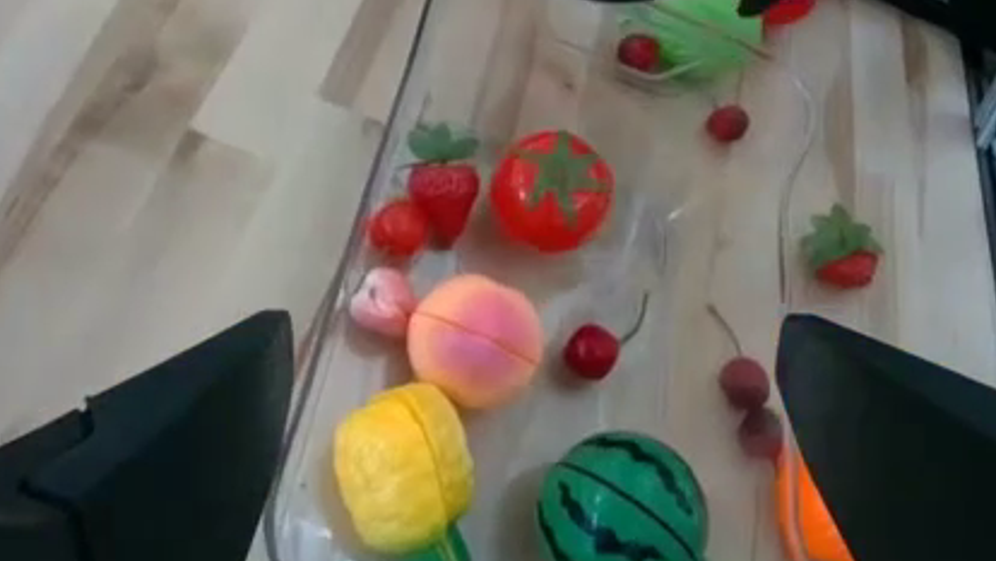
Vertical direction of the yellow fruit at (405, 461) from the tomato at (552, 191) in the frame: down
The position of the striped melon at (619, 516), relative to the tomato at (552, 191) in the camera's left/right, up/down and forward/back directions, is 1.6 cm to the right, 11.3 cm down and 7.0 cm back.
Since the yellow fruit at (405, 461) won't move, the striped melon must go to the left in the image to meet it.
